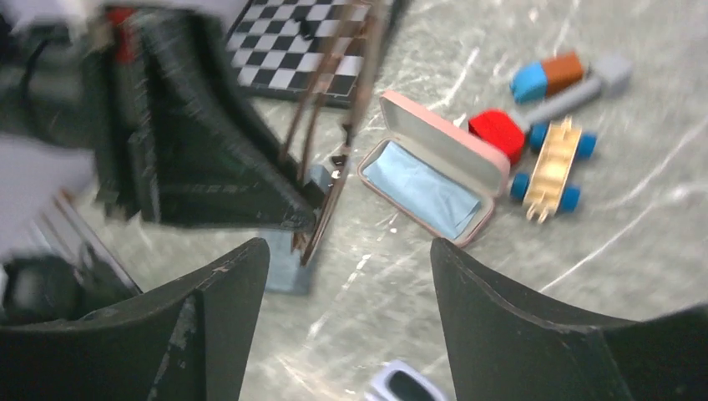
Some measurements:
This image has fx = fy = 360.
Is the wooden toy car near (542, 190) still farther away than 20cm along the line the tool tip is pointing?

No.

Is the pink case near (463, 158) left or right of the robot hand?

right

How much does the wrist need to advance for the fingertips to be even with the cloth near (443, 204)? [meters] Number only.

0.176

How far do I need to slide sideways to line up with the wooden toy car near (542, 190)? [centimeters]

19.0 to the right

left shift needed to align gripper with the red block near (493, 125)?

No.

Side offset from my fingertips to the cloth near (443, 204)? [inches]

3.9 to the right

